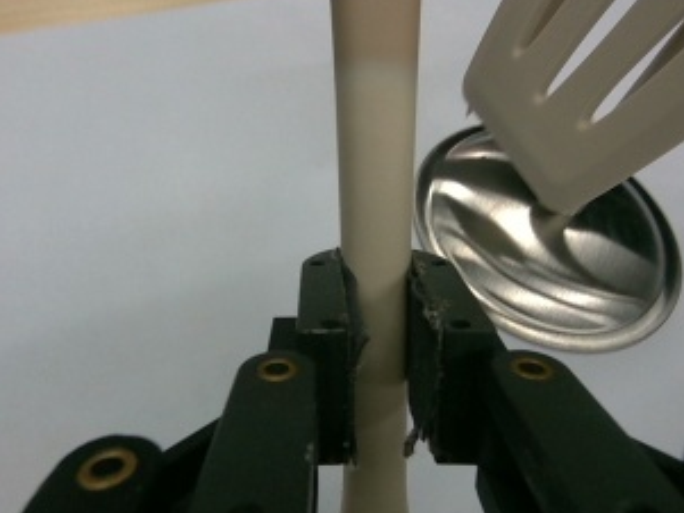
- How far is the hanging spatula at (x=635, y=62) from where the picture was taken, in inches?
- Estimated at 5.3 inches.
- Estimate depth: the smooth round handle at (x=371, y=155). (in inches)
- Roughly 3.5 inches.
- Depth to pixel (x=435, y=23), please. (in inches)
- Approximately 14.3 inches.
- Depth estimate for pixel (x=339, y=411), please. (in inches)
- Around 3.1 inches.
- Can you tell how far pixel (x=373, y=430) is from the camera, in inches?
- Approximately 3.7 inches.
- Estimate the camera's range to pixel (x=207, y=359). (in inches)
- About 8.2 inches.
- Work out whether pixel (x=294, y=69) or pixel (x=644, y=35) is the more distant one.
- Pixel (x=294, y=69) is more distant.
- What's the distance from my viewpoint to pixel (x=544, y=364), in inches?
- Maybe 2.9 inches.
